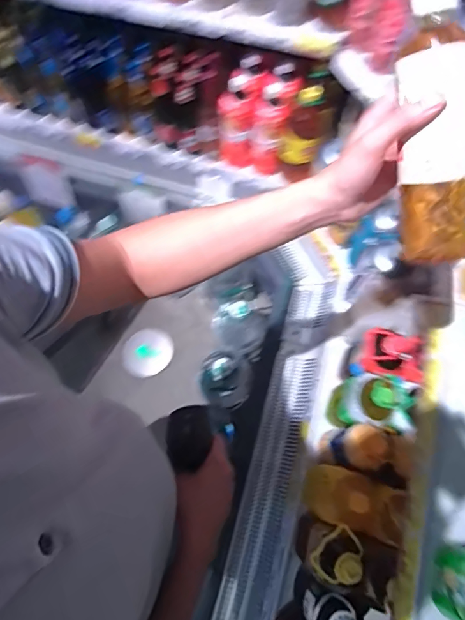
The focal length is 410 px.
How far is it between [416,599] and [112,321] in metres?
1.283

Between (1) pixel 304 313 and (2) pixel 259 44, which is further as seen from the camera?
(1) pixel 304 313

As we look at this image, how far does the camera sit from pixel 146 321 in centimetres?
166.4

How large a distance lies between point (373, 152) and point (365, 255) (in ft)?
2.399

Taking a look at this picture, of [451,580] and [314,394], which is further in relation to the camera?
[314,394]

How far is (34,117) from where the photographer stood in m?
1.438

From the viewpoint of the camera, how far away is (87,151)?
1.437 meters

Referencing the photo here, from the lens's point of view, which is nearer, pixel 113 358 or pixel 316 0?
pixel 316 0

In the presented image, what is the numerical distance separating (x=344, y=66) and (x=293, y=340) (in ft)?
2.540

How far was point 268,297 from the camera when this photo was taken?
1678 mm

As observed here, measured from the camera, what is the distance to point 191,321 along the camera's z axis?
1.657 meters

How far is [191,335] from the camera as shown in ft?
5.391

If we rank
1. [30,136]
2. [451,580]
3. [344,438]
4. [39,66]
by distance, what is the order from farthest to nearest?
1. [30,136]
2. [39,66]
3. [344,438]
4. [451,580]

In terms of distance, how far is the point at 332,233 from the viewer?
1.256 meters

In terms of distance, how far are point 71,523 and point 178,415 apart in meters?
0.310

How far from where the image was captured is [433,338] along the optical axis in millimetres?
752

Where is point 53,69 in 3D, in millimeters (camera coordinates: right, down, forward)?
(-550, -736, 1220)

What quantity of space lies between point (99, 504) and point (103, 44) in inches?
53.33

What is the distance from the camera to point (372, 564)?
811mm

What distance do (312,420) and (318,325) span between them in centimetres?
29.6

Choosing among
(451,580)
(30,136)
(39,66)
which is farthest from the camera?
(30,136)

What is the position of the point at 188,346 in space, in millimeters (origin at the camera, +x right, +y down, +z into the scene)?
(-175, 143, 1629)

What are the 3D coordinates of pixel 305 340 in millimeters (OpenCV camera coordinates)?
(227, 94, 1288)
